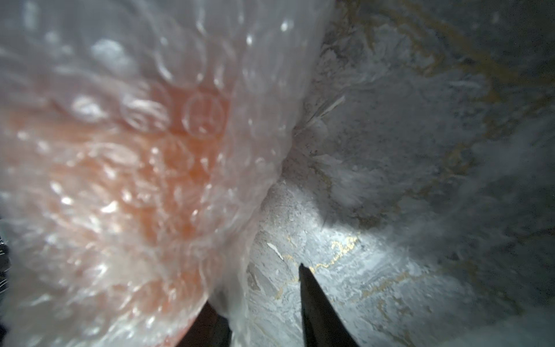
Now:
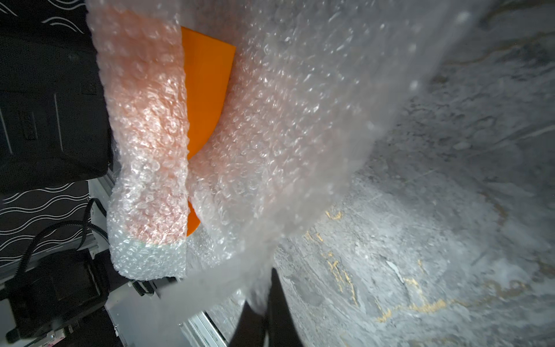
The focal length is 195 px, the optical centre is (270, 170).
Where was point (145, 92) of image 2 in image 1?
moved
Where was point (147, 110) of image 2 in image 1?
moved
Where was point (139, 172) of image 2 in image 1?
moved
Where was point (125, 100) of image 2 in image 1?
moved
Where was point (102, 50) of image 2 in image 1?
moved
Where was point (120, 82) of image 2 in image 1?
moved
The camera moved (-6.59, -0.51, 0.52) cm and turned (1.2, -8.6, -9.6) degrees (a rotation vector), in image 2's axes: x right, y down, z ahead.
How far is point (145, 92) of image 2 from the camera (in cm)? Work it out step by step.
Match in image 1: it moved, so can't triangulate
Estimated depth ≈ 9.6 cm
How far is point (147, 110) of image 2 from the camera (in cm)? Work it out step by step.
Match in image 1: it moved, so can't triangulate
Estimated depth ≈ 10.0 cm
